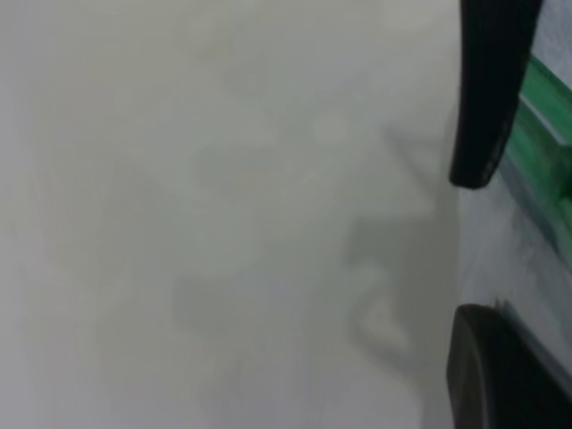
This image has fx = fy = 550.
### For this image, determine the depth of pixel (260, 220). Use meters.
0.276 m

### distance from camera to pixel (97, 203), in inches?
11.9 in

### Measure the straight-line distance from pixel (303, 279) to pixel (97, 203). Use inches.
5.0 in

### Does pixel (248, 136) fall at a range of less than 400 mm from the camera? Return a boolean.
true

